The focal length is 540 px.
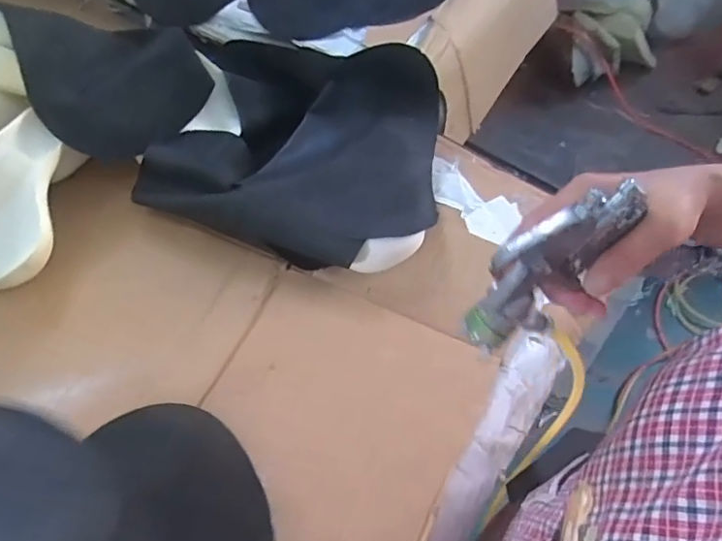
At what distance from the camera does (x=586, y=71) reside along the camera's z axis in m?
1.730

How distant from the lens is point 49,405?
599 mm

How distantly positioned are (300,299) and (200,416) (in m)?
0.186

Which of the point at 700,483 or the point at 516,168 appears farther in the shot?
the point at 516,168

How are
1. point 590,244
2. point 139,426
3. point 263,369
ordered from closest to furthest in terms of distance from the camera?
point 590,244 → point 139,426 → point 263,369

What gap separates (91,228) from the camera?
74.4 cm

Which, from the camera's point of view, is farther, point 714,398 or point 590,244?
point 590,244

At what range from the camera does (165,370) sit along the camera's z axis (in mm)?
630

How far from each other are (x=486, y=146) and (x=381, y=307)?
109.5 cm

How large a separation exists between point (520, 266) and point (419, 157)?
484mm

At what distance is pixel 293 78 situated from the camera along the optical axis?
77.8 centimetres

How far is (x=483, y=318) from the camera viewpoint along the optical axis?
0.346 meters

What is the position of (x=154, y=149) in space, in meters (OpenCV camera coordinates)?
(-0.271, -0.158, 0.717)

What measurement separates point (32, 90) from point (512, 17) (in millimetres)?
772

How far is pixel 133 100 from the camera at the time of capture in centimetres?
69.6

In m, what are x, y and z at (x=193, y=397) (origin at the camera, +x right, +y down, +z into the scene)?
(-0.186, 0.141, 0.603)

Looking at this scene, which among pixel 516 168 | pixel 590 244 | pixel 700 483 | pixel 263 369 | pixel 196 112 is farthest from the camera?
pixel 516 168

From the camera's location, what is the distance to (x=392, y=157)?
74.5cm

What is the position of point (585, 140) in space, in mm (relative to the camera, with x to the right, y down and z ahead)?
(722, -418, 1740)

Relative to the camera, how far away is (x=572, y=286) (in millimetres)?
352

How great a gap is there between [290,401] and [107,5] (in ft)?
2.639

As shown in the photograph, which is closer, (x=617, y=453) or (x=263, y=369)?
(x=617, y=453)

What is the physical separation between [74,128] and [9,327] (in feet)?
0.908
